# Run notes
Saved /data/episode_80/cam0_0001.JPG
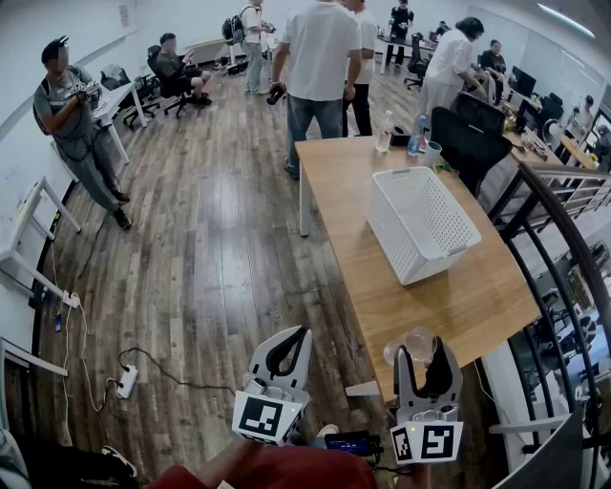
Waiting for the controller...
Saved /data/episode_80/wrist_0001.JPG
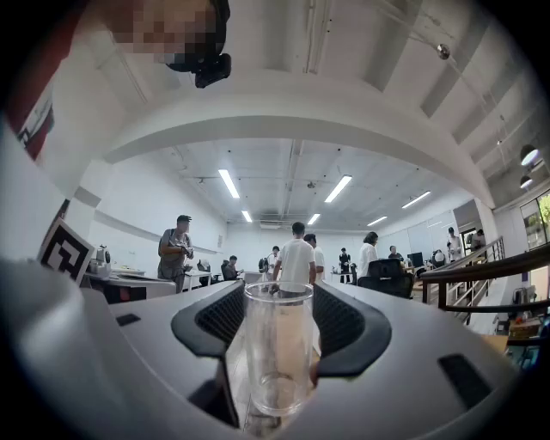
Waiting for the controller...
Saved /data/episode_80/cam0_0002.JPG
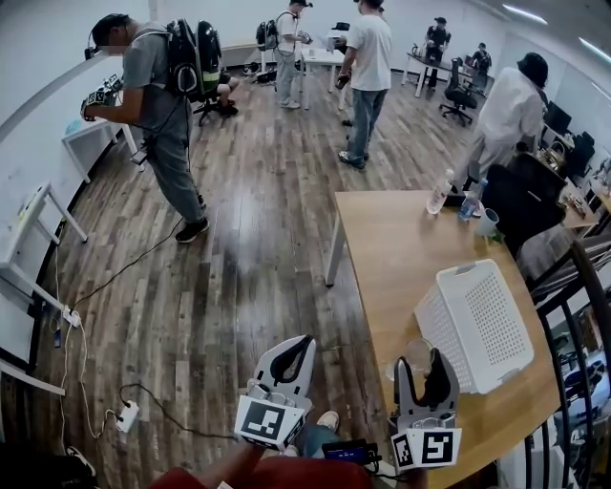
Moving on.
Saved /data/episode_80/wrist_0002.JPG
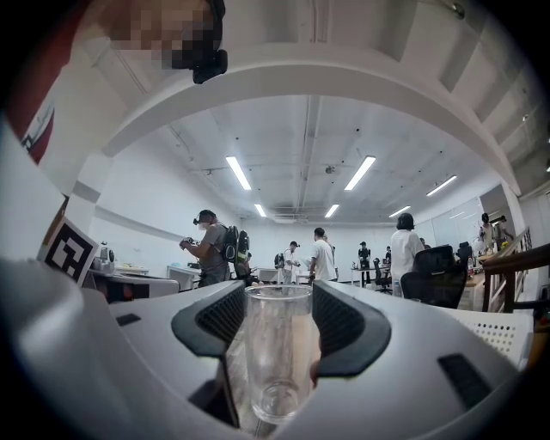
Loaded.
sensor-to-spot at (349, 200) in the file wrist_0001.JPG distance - 4.96 m
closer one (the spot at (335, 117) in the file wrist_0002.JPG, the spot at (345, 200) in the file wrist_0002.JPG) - the spot at (335, 117) in the file wrist_0002.JPG
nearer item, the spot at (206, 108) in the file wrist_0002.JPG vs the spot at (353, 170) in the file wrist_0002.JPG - the spot at (206, 108) in the file wrist_0002.JPG
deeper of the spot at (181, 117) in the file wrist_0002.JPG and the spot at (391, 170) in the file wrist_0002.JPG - the spot at (391, 170) in the file wrist_0002.JPG
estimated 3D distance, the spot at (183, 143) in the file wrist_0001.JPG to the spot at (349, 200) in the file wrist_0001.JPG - 5.52 m
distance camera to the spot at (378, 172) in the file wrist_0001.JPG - 3.27 m
